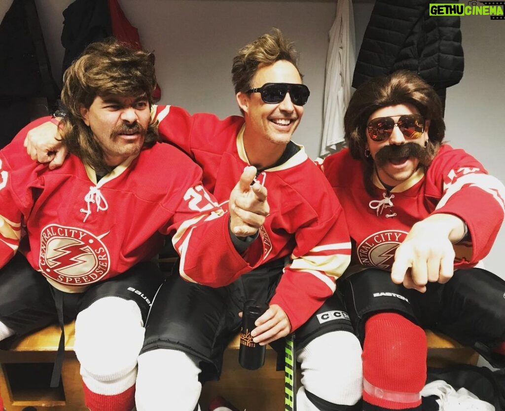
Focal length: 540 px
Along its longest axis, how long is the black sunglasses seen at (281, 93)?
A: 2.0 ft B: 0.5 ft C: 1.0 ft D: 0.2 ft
B: 0.5 ft
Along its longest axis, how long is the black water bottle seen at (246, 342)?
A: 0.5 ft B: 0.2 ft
A: 0.5 ft
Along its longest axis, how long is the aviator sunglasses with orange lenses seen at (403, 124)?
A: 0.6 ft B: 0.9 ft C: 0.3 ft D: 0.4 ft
D: 0.4 ft
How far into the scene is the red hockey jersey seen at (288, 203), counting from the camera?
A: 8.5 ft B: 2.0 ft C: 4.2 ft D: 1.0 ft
C: 4.2 ft
